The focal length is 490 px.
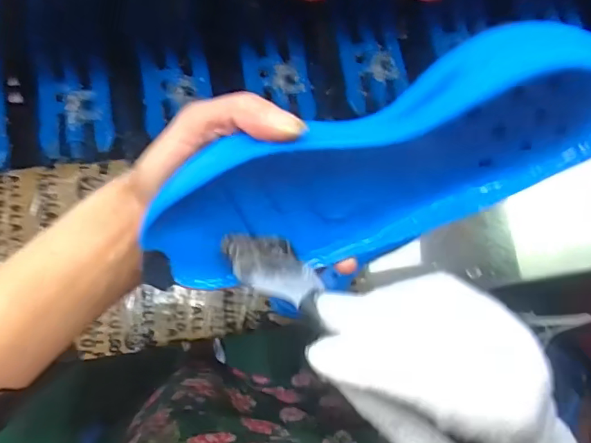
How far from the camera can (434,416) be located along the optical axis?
0.206m

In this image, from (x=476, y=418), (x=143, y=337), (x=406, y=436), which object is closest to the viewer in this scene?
(x=476, y=418)

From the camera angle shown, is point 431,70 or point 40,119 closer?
point 431,70

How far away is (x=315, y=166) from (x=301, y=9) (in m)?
0.520

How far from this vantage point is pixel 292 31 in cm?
70.5

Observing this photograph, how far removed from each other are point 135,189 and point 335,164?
0.347 feet

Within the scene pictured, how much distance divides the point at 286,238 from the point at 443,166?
95 millimetres

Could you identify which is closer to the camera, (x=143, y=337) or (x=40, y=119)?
(x=143, y=337)

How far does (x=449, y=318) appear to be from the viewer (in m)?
0.232

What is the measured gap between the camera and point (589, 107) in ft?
0.733

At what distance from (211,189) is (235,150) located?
0.023 metres

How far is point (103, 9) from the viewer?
0.702 metres

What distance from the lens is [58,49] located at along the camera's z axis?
706 mm

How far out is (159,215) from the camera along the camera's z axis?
9.79 inches

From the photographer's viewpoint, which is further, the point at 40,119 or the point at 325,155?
the point at 40,119

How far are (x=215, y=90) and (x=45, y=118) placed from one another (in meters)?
0.232

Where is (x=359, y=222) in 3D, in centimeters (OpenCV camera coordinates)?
(3.7, 0.1, 27.7)

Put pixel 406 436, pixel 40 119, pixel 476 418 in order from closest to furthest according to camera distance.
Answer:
pixel 476 418
pixel 406 436
pixel 40 119

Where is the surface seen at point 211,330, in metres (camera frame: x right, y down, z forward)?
(-0.101, 0.132, 0.598)

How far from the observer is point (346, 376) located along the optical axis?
22.6 cm

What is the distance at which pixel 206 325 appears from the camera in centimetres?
59.8

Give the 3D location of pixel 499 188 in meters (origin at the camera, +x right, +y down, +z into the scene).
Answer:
(0.108, -0.017, 0.254)

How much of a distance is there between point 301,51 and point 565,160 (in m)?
0.525
